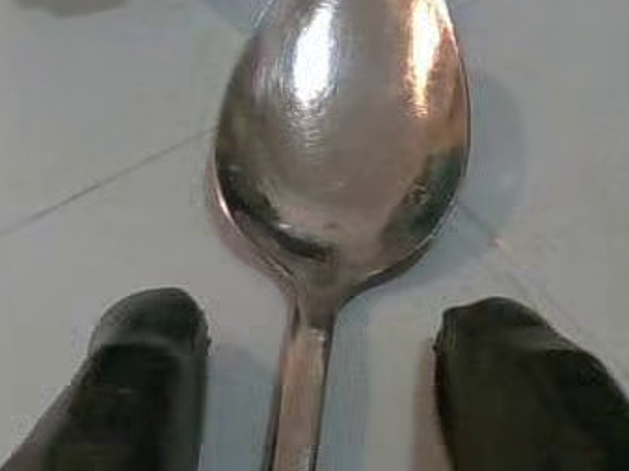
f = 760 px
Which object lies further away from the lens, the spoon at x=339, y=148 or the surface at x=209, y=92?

The surface at x=209, y=92.

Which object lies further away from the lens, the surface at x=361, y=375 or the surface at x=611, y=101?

The surface at x=611, y=101.

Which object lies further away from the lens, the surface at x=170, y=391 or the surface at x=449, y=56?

The surface at x=449, y=56.

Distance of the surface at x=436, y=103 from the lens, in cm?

~12.8 centimetres.

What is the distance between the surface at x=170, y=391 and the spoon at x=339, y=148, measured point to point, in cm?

~5.6 centimetres.

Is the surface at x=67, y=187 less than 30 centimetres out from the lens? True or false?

True.

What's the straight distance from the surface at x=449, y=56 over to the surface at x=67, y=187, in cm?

~7.0 centimetres.

